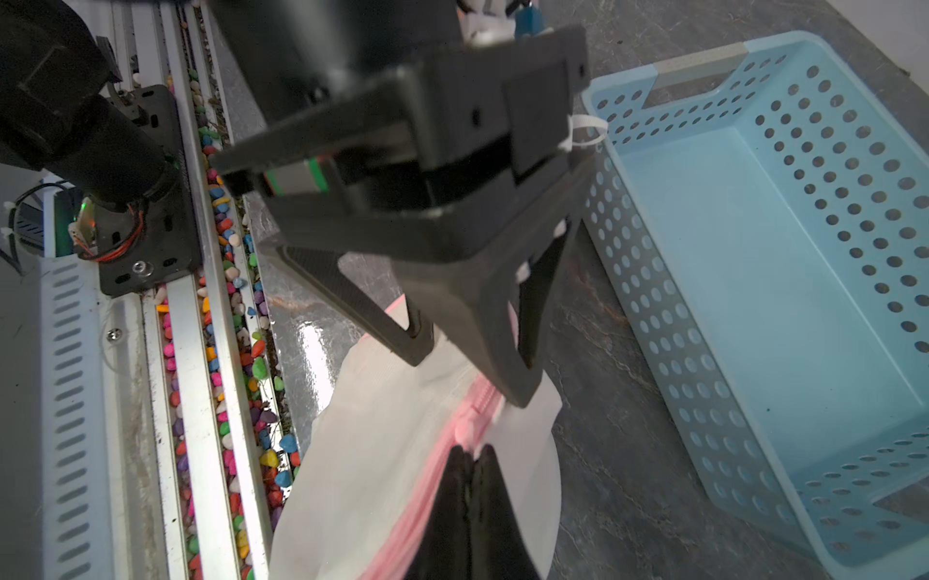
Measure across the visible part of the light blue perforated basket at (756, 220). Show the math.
Real span ≈ 31.6 cm
Edge pixels: (754, 40), (762, 527)
Span in pixels = √((762 − 754)² + (527 − 40)²) = 487 px
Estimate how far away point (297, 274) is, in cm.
10.3
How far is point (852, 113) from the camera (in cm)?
24.7
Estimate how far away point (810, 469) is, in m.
0.229
